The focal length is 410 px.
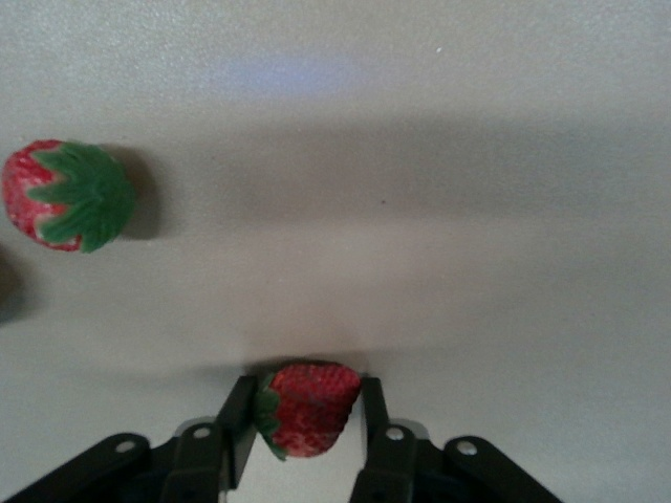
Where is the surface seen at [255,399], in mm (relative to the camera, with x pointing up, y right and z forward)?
(-52, -30, 144)

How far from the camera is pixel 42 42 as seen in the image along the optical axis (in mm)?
114

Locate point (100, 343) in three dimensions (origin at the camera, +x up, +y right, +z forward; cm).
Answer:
(-3.3, -8.8, 15.0)

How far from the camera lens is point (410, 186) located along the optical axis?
0.430ft

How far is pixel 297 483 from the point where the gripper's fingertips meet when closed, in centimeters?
4.4

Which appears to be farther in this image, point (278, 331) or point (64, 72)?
point (278, 331)

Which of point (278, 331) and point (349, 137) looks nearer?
point (349, 137)

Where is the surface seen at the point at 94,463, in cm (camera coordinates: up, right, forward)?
(-5.4, -6.2, 10.2)

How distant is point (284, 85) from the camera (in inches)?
4.70

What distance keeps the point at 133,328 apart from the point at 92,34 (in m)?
0.096

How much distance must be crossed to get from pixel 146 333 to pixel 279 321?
0.162 feet

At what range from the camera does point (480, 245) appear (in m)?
0.139

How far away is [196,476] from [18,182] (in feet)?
0.279

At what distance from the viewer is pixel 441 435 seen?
0.169 meters

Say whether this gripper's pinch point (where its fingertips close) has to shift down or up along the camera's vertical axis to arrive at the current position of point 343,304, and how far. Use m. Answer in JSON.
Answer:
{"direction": "up", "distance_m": 0.041}

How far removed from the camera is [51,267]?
0.139 meters

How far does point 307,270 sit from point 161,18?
3.41 inches

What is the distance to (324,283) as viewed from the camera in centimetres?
14.3

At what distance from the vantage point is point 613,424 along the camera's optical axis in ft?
0.557

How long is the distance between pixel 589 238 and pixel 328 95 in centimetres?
10.1

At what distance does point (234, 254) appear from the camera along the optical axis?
0.453 feet

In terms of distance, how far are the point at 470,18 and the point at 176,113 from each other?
0.295 feet

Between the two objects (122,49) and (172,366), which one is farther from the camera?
(172,366)

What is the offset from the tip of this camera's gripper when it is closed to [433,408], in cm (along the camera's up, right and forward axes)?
(-0.3, 4.9, 0.0)

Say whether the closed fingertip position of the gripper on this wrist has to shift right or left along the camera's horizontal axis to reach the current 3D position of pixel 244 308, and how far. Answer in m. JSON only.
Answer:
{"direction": "left", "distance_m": 0.023}
